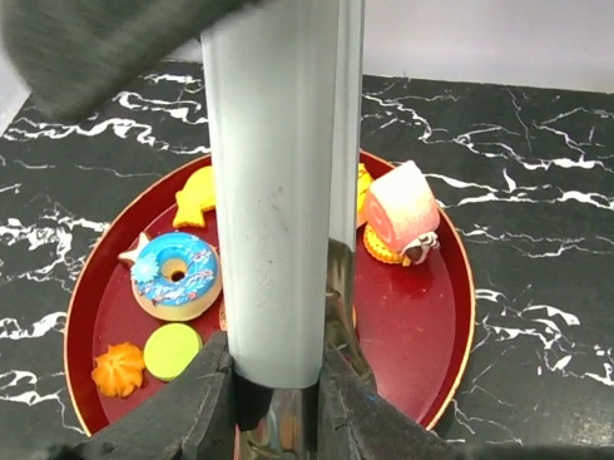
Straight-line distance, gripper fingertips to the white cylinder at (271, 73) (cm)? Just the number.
9.1
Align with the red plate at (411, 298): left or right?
right
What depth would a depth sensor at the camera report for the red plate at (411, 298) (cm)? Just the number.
39.6
